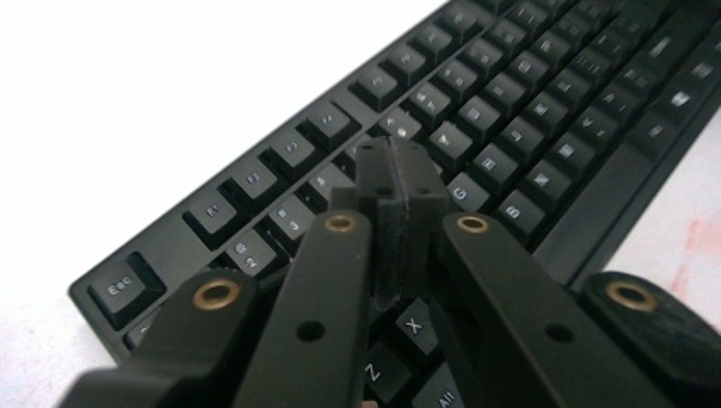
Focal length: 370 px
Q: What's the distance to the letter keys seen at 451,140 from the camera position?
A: It's about 14.6 cm away.
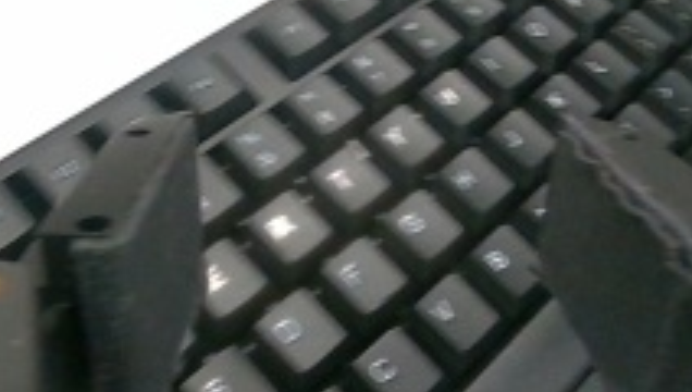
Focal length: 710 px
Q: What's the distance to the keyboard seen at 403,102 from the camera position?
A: It's about 18.1 cm away.
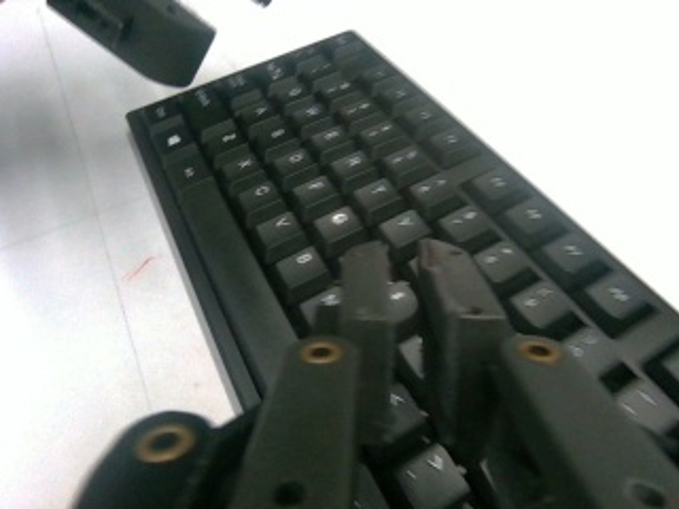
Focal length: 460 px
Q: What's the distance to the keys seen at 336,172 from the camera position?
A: It's about 18.0 cm away.
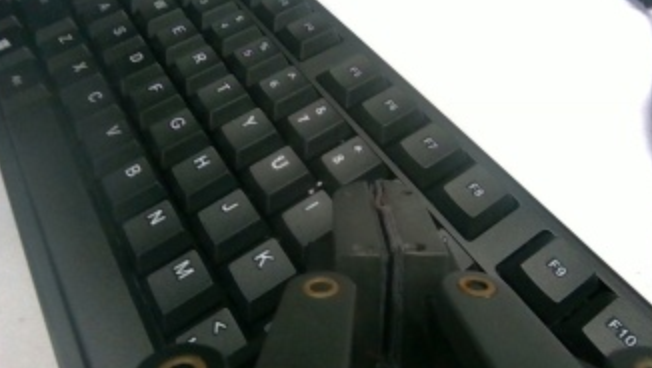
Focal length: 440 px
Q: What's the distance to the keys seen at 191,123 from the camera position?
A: It's about 14.0 cm away.
